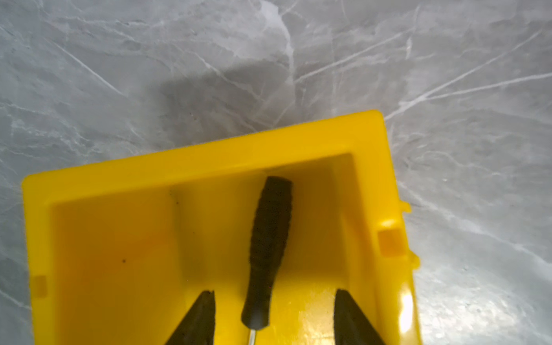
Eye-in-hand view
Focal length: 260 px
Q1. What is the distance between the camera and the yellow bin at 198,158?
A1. Looks like 0.080m.

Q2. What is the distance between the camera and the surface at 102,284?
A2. Looks like 0.107m.

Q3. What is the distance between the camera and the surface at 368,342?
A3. Looks like 0.070m.

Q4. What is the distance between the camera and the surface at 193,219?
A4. Looks like 0.158m.

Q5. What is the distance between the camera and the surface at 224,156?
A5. Looks like 0.078m.

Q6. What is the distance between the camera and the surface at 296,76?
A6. Looks like 0.152m.

